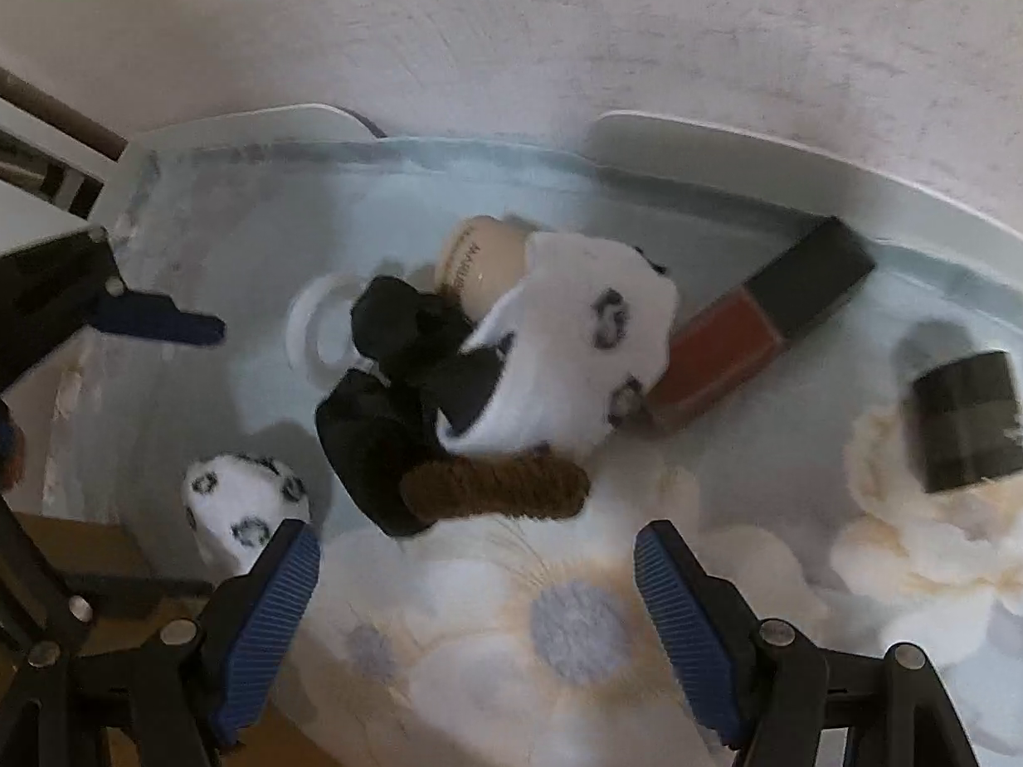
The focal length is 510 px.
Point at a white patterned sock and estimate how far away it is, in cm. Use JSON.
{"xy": [572, 351], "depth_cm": 10.9}
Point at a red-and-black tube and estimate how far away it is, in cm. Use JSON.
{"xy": [762, 322], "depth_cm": 11.1}
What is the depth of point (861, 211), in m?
0.103
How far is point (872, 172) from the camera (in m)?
0.090
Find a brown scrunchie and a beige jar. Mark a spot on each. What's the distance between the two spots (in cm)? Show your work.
Brown scrunchie: pixel (496, 488), depth ≈ 11.9 cm
Beige jar: pixel (480, 257), depth ≈ 13.3 cm
Difference across the image ≈ 5.9 cm
Depth difference = 13.3 − 11.9 = 1.4 cm
Total distance = √(difference across the image² + depth difference²) = √(5.9² + 1.4²) = 6.1 cm
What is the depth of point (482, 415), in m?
0.114
